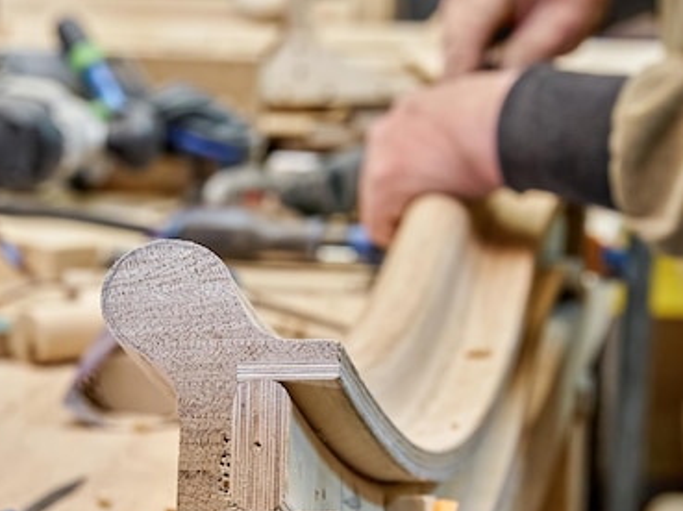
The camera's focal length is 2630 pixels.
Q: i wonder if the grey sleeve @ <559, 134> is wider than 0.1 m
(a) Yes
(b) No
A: (b) No
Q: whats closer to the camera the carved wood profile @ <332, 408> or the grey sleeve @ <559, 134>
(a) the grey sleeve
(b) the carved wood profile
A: (b) the carved wood profile
